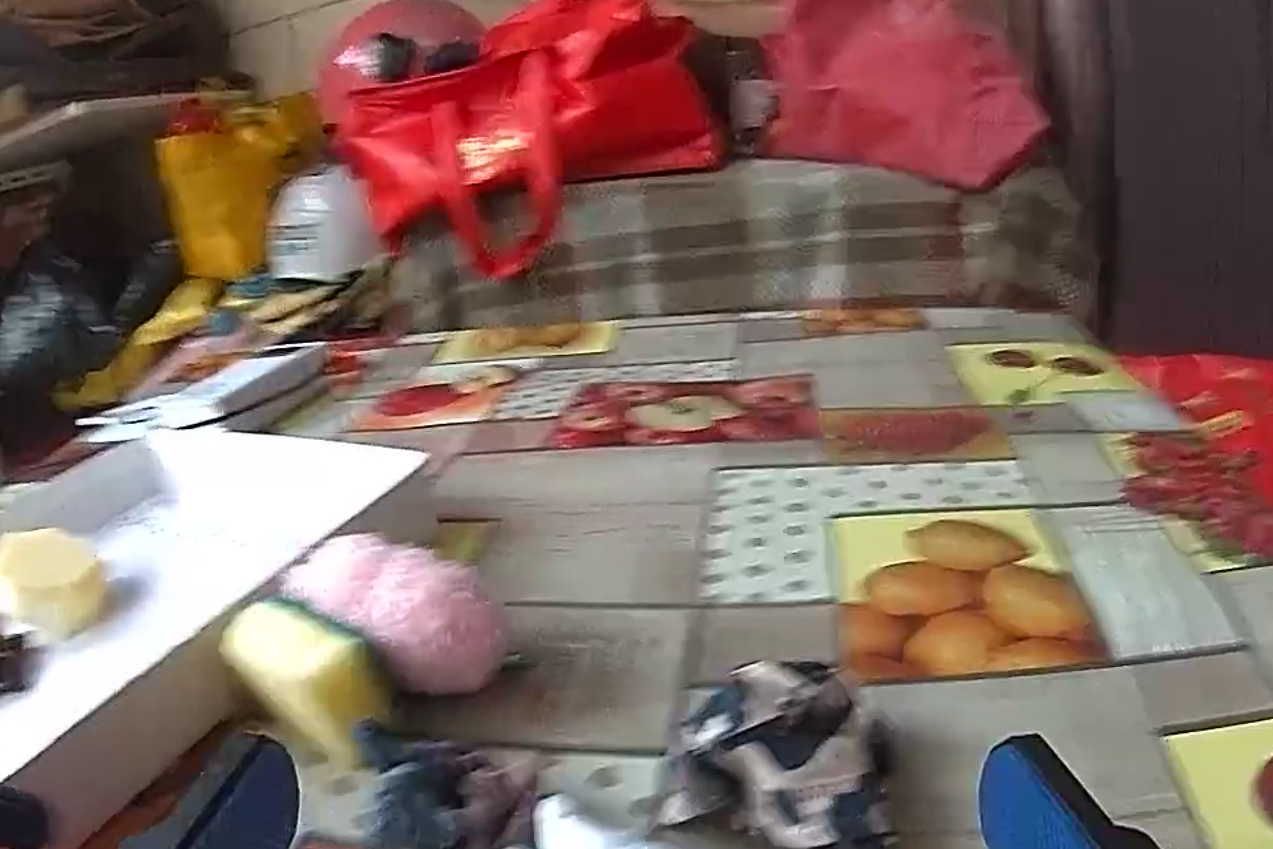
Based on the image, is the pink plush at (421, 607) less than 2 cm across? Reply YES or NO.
NO.
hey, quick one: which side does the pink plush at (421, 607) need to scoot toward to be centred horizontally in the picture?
Right.
